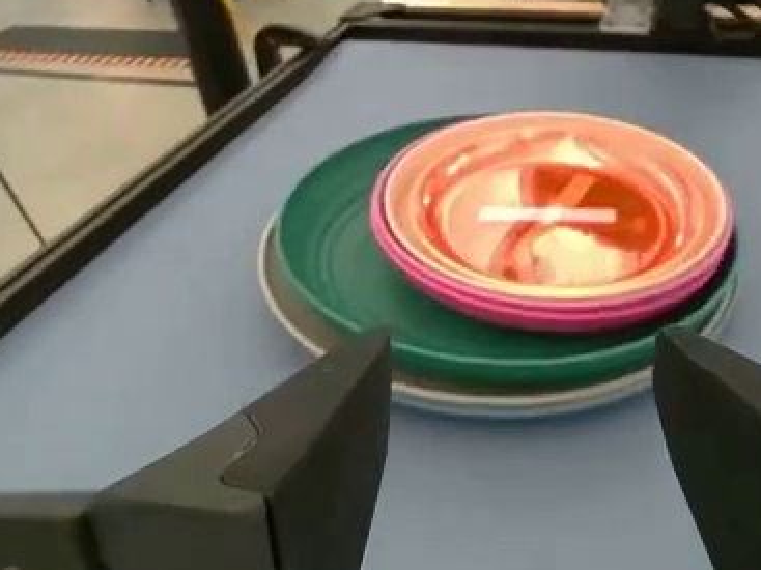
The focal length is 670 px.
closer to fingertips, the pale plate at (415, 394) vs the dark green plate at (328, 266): the pale plate
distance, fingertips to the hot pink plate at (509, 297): 20.5 cm
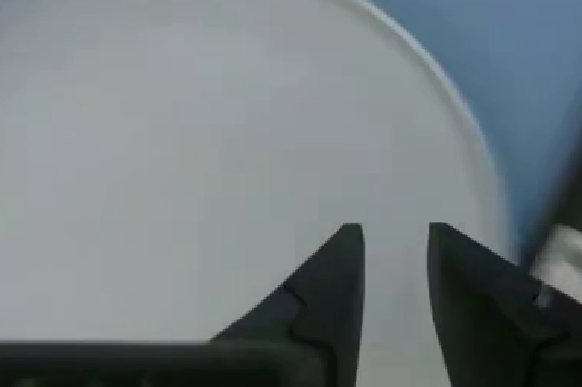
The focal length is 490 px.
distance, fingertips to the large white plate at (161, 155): 14.4 cm
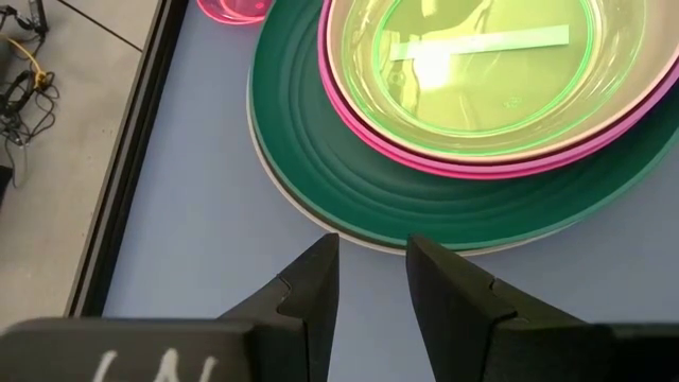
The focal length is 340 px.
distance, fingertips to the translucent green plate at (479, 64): 14.7 cm
